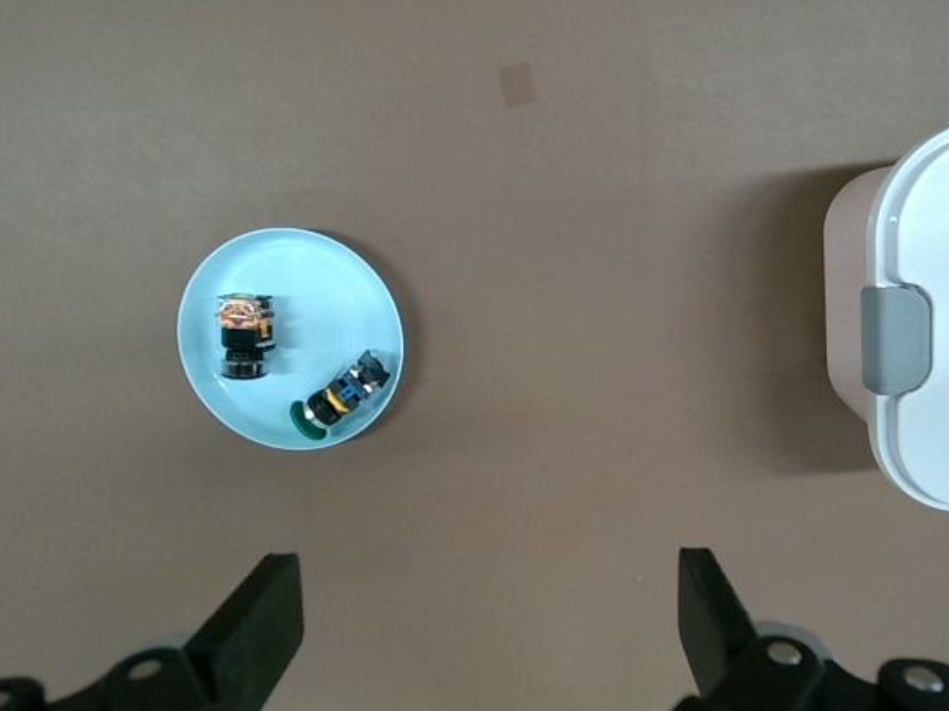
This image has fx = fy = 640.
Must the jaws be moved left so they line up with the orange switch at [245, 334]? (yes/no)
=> Yes
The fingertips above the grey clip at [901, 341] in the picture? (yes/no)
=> No
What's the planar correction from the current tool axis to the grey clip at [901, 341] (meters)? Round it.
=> 0.22 meters right / 0.03 meters up
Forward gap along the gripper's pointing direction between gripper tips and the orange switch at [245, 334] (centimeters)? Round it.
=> 34 centimeters
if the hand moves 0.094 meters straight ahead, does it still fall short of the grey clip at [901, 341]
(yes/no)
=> Yes
